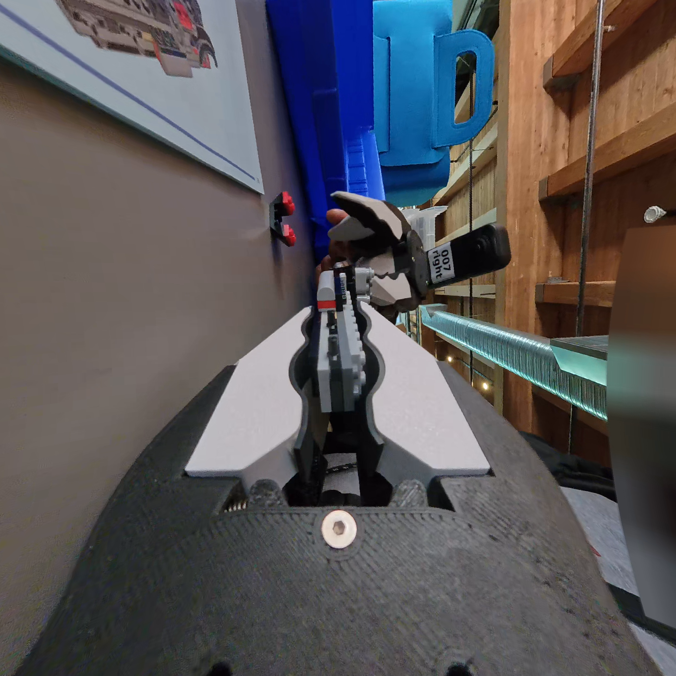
how far is point (586, 102) from point (342, 377) in real life
Report lengths in centimetres. Just the number. -> 476.3
i need the depth for point (377, 306)
Report lengths in centimetres. Just the number. -> 25.8
Tell me the distance from the viewpoint to point (586, 102). Report lengths in centimetres. Just the number. -> 307.0
Tell me the distance from the camera to point (598, 41). Report lengths in centimetres. Just the number. -> 220.3
From the viewpoint of this shot, is point (408, 195) under 30 cm away? (Y/N) -> N
I want to know how far point (408, 195) is from point (377, 306). Report lengths in centimetres. Just the number. -> 52.2
What's the camera's distance to point (385, 653), in centimetres? Just the number. -> 3.8
